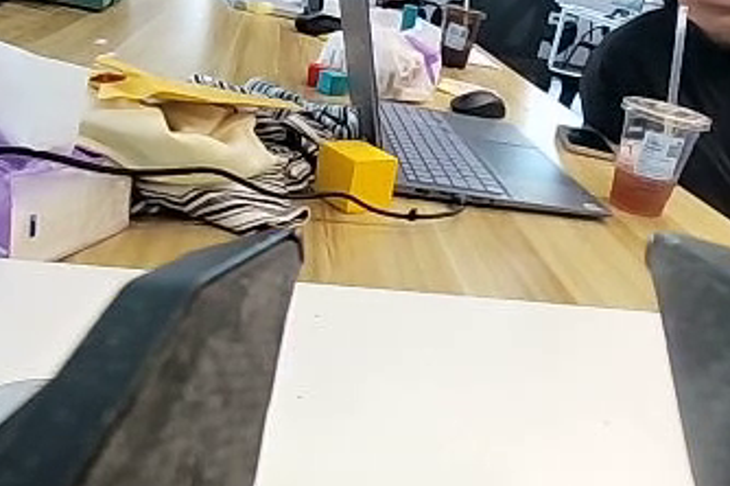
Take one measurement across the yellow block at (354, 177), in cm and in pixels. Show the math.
True span ≈ 6.4 cm
Edges: (315, 177), (396, 177)
Span in the image = 396 − 315 = 81 px
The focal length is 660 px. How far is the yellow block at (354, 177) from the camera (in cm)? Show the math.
Distance = focal length × true span ÷ span in the image = 660 × 6.4 ÷ 81 = 52.1 cm
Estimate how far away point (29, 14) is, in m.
0.82
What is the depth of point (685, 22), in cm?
97.2
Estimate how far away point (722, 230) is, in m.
0.67
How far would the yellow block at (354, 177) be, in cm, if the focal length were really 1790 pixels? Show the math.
Distance = focal length × true span ÷ span in the image = 1790 × 6.4 ÷ 81 = 141.4 cm
